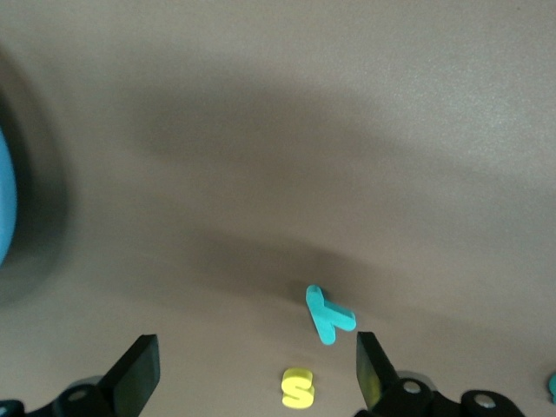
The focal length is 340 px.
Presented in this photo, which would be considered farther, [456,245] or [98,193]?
[98,193]

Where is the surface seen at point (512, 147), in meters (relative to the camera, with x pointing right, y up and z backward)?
(0.107, 0.030, -0.155)

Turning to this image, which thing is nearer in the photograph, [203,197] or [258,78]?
[258,78]

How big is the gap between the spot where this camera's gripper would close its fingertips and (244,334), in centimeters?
4.7

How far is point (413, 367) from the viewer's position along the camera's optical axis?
19.7 cm

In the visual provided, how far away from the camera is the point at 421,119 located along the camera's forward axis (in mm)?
157

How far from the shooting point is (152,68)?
16.7cm

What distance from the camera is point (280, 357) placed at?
0.21 meters

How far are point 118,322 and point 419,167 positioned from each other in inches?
8.08

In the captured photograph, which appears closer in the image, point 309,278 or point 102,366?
point 309,278

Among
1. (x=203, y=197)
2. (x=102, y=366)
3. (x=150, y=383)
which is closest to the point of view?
(x=150, y=383)

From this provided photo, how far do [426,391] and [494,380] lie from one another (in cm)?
12.7

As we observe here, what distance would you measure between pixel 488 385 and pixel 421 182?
5.08 inches

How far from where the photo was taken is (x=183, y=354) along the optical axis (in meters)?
0.22

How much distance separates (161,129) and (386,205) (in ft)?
0.40

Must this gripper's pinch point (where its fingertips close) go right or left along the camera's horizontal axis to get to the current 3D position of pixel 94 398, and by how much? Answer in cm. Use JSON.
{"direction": "left", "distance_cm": 4.6}

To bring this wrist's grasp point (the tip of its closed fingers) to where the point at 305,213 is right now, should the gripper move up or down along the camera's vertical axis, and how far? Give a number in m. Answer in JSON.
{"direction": "up", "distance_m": 0.062}

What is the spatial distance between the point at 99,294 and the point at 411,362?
197 mm

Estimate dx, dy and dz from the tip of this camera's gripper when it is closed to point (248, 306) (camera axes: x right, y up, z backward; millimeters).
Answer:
(-9, 6, -37)

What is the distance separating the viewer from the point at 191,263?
0.20 m

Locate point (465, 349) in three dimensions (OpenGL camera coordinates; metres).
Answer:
(0.105, -0.078, -0.189)

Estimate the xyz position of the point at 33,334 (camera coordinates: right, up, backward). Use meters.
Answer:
(-0.173, -0.086, -0.233)

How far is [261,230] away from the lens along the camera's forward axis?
18.5cm

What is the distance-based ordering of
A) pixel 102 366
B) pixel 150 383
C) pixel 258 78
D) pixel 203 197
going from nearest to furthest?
pixel 150 383
pixel 258 78
pixel 203 197
pixel 102 366

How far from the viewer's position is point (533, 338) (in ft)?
0.59

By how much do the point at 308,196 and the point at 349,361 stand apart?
10.6cm

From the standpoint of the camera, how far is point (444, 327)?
187mm
